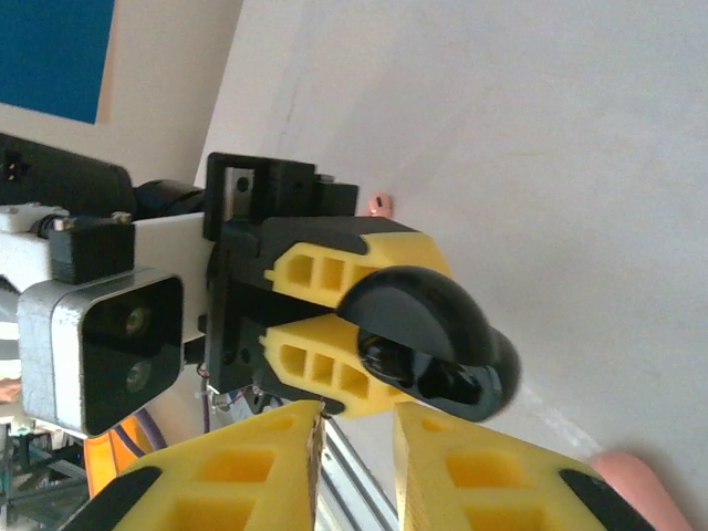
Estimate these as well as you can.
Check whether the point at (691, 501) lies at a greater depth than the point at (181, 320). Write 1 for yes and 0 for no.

1

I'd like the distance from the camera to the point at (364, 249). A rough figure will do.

about 14 cm

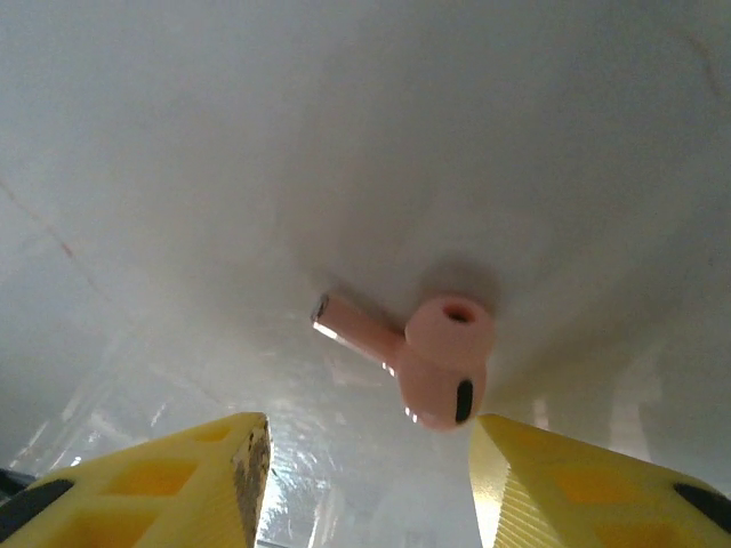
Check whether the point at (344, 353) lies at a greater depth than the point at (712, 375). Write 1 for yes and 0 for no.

1

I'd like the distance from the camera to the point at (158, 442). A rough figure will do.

about 8 cm

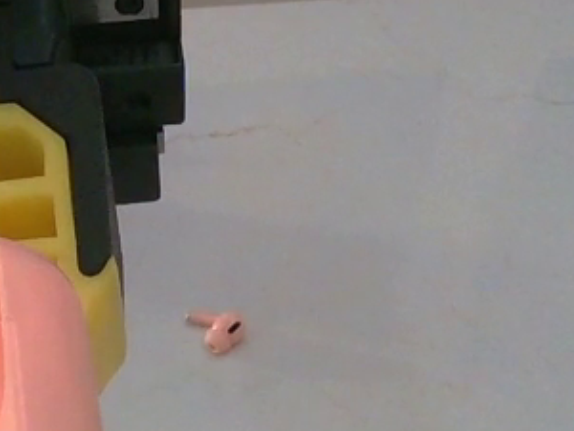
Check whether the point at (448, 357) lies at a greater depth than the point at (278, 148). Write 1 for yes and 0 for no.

0

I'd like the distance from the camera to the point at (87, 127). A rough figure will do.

about 13 cm

